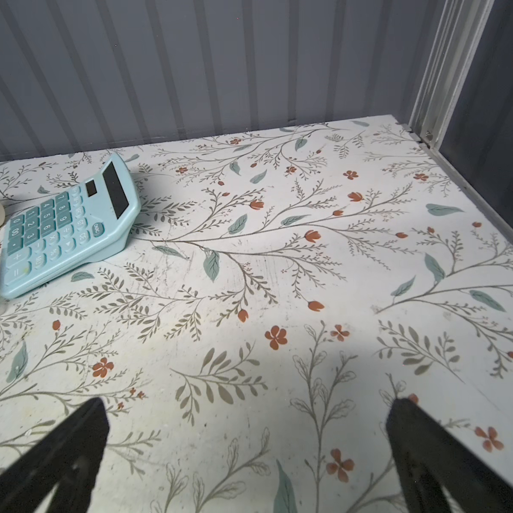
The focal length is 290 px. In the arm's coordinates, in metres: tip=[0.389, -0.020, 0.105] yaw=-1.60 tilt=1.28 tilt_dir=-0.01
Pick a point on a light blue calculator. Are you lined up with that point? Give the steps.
Light blue calculator: at (69, 232)
Spot straight below the gripper: (264, 481)
Offset right in the picture ≈ -0.183 m
Offset up in the picture ≈ 0.179 m
Picture right, in the arm's axes = (cos(yaw), sin(yaw)) = (cos(-1.60), sin(-1.60)) = (-0.029, -1.000)
Picture up, in the arm's axes = (-sin(yaw), cos(yaw)) = (1.000, -0.029)
Move = offset right * picture right + offset up * picture up = -0.183 * (-0.029, -1.000) + 0.179 * (1.000, -0.029) = (0.184, 0.178) m
Goal = tip + move = (0.389, -0.020) + (0.184, 0.178) = (0.573, 0.158) m
Distance to move = sqrt(0.184^2 + 0.178^2) = 0.256 m
Lined up (within 0.02 m)? 0.256 >= 0.02, so no
